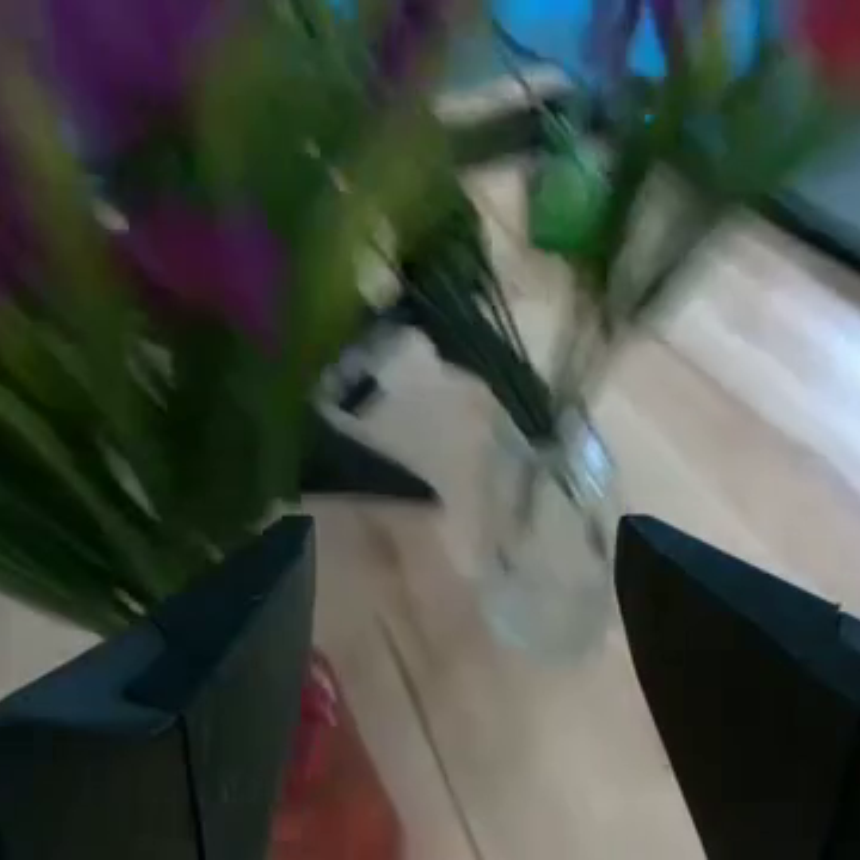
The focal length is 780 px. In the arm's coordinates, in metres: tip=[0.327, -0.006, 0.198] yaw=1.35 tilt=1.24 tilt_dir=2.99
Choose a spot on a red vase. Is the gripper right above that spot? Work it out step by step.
Red vase: pixel (338, 801)
Going straight down, the gripper lands: below the picture
Error right in the picture ≈ -0.064 m
Error up in the picture ≈ 0.038 m
Picture right, in the arm's axes = (cos(yaw), sin(yaw)) = (cos(1.35), sin(1.35)) = (0.219, 0.976)
Picture up, in the arm's axes = (-sin(yaw), cos(yaw)) = (-0.976, 0.219)
Move = error right × picture right + error up × picture up = -0.064 × (0.219, 0.976) + 0.038 × (-0.976, 0.219) = (-0.051, -0.054) m
Goal = tip + move = (0.327, -0.006) + (-0.051, -0.054) = (0.276, -0.060) m
Distance to move = √((-0.051)² + (-0.054)²) = 0.074 m
Lined up (within 0.02 m)? 0.074 ≥ 0.02, so no
